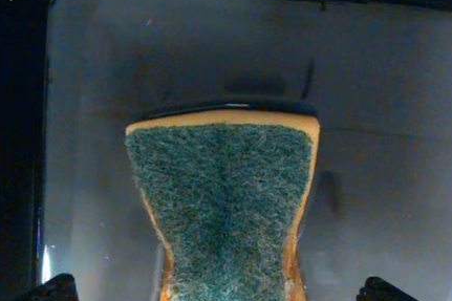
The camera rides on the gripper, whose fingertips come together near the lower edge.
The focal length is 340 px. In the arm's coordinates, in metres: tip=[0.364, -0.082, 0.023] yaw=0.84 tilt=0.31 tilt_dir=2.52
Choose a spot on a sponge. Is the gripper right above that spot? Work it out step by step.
Sponge: at (221, 194)
Where the gripper would land: (216, 282)
Error right in the image ≈ 0.001 m
Error up in the image ≈ 0.026 m
Image right, in the arm's axes = (cos(yaw), sin(yaw)) = (cos(0.84), sin(0.84)) = (0.667, 0.745)
Image up, in the arm's axes = (-sin(yaw), cos(yaw)) = (-0.745, 0.667)
Move = error right · image right + error up · image up = 0.001 · (0.667, 0.745) + 0.026 · (-0.745, 0.667) = (-0.019, 0.018) m
New position = tip + move = (0.364, -0.082) + (-0.019, 0.018) = (0.345, -0.064) m
Distance to move = √((-0.019)² + 0.018²) = 0.026 m
Lined up (within 0.02 m)? 0.026 ≥ 0.02, so no
